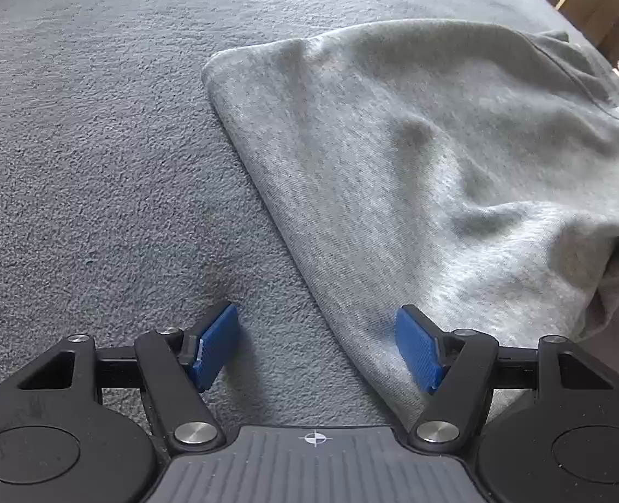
How far back from the lens is the grey blanket seen at [43, 132]?
[A] 0.08 m
[B] 0.15 m
-> B
depth from camera for the grey sweatshirt seen at [430, 165]
[A] 0.20 m
[B] 0.30 m
-> A
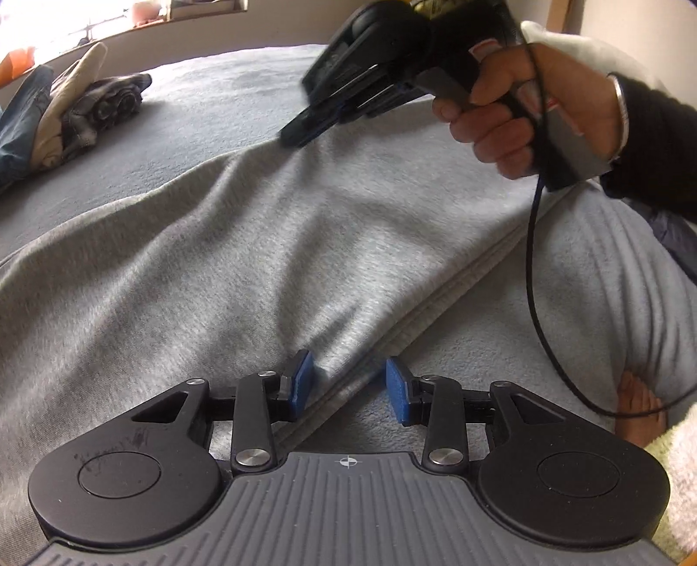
How far back from the lens is the grey blanket seen at [218, 87]?
[A] 0.44 m
[B] 0.25 m
-> A
depth from camera for the light grey garment seen at [262, 261]
[A] 0.31 m
[B] 0.06 m
[C] 0.10 m
[D] 0.18 m
-> D
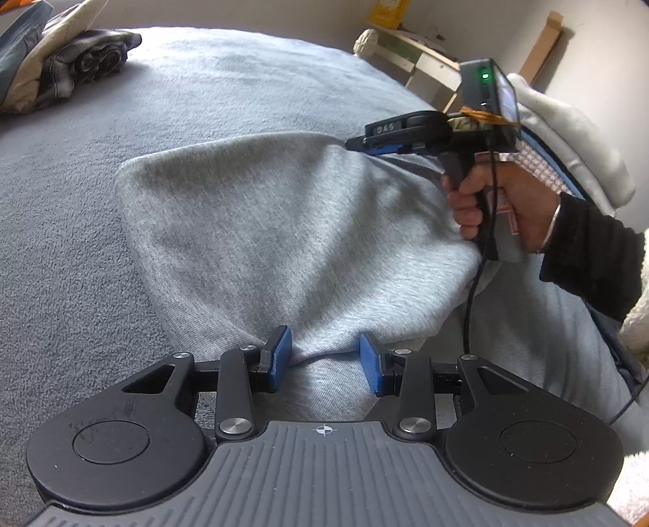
How far back from the lens is the spot at pixel [326, 18]?
[A] 0.42 m
[B] 0.61 m
[C] 1.25 m
[D] 0.87 m
-> C
depth from camera for the light grey sweatshirt seen at [276, 227]
[A] 0.20 m
[B] 0.05 m
[C] 0.10 m
-> A
